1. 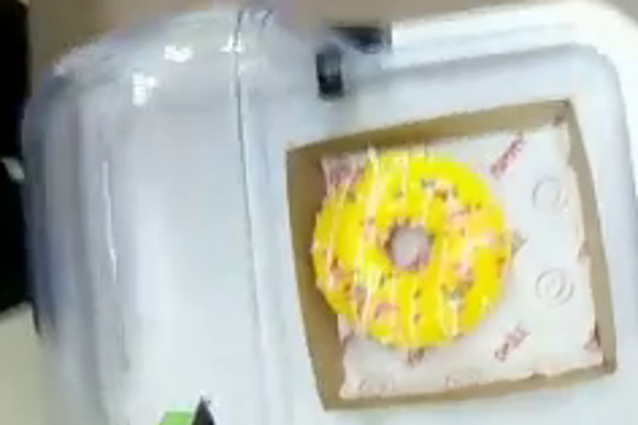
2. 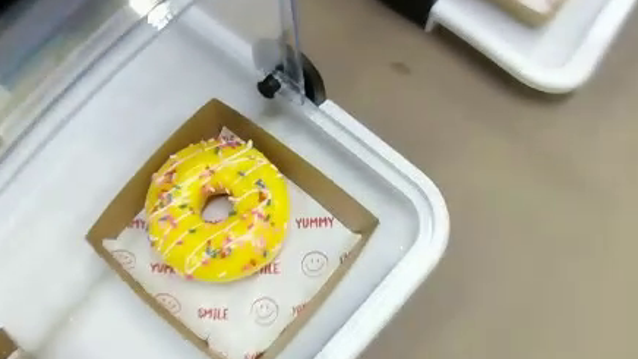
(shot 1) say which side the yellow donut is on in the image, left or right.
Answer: Right
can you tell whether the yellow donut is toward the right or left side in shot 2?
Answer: Left
